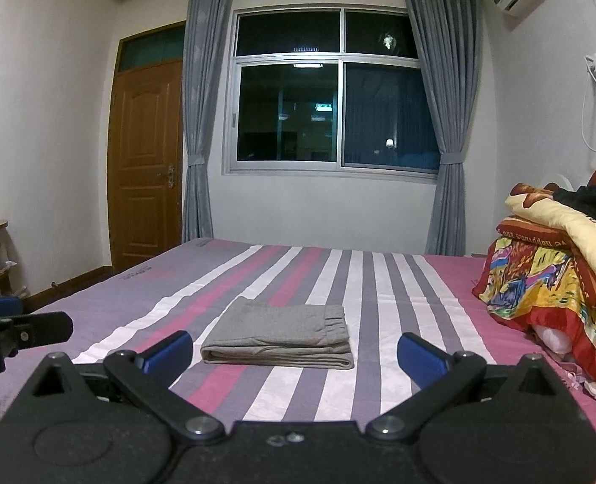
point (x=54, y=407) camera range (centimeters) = 4.7
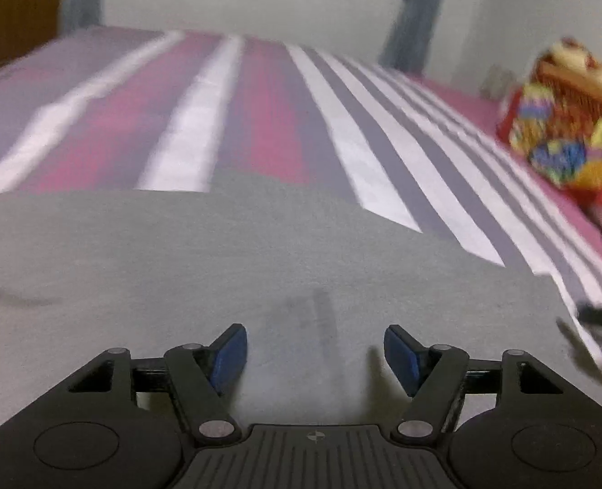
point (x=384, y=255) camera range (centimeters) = 26.4
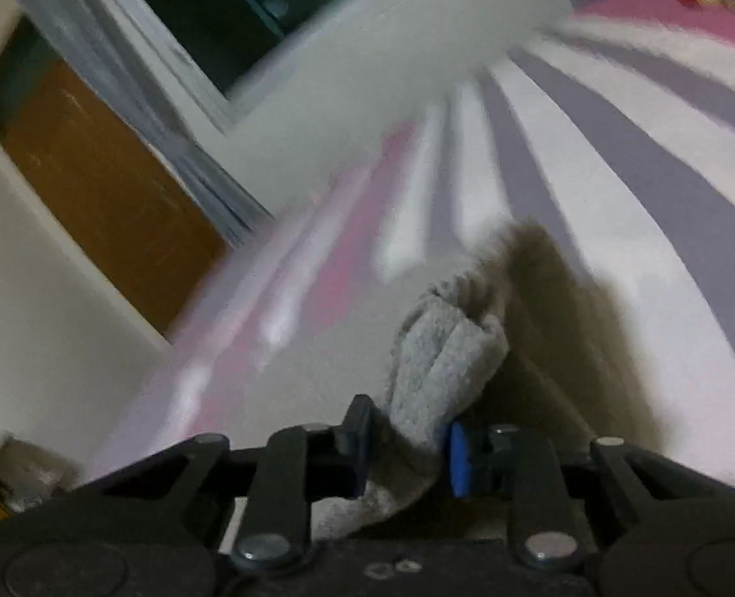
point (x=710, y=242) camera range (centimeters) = 22.7
